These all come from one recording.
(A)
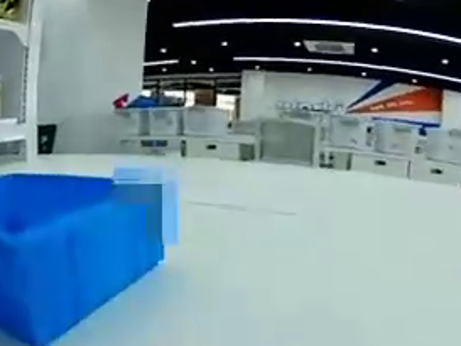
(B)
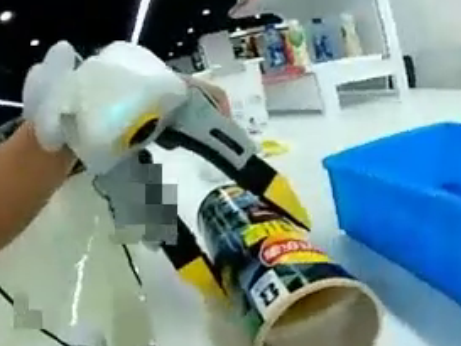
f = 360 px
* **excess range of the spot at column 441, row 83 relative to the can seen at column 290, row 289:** 200 cm
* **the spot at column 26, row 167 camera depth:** 28 cm
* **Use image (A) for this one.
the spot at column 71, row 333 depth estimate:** 19 cm
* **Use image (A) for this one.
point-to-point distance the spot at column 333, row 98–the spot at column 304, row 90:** 53 cm
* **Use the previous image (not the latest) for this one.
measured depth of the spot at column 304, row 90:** 615 cm
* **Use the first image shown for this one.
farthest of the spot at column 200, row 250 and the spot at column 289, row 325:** the spot at column 200, row 250
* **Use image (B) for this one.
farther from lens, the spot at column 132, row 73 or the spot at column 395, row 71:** the spot at column 395, row 71
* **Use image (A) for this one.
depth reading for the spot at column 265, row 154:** 252 cm
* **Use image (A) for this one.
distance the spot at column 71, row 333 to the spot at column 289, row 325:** 14 cm
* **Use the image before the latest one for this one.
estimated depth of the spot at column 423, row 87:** 579 cm
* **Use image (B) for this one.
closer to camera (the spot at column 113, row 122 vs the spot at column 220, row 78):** the spot at column 113, row 122
